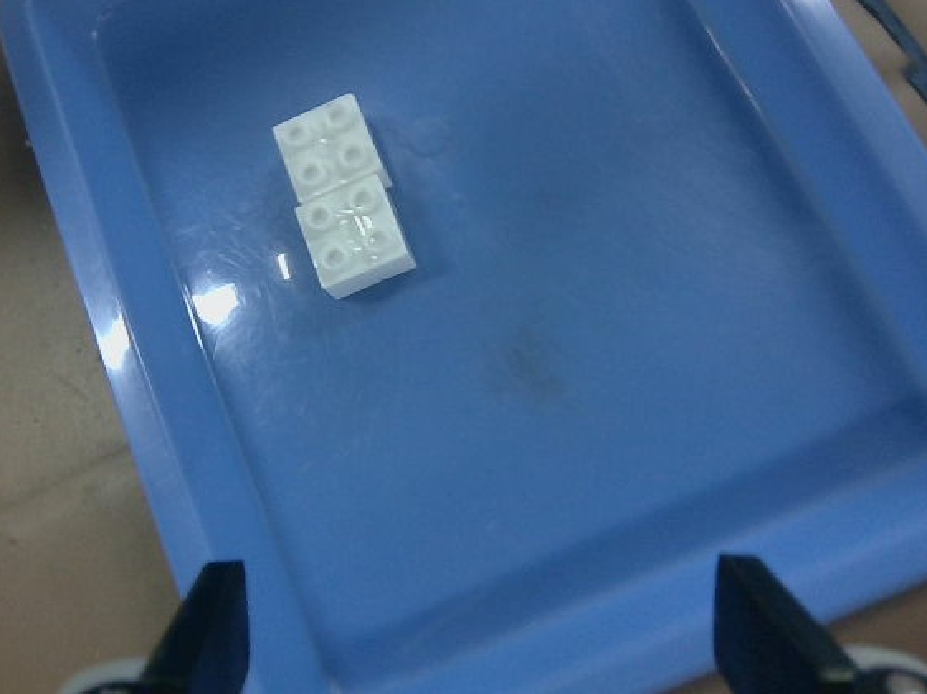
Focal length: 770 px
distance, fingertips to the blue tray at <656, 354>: 12.7 centimeters
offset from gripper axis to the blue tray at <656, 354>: right: 6.8 centimeters; up: 2.7 centimeters
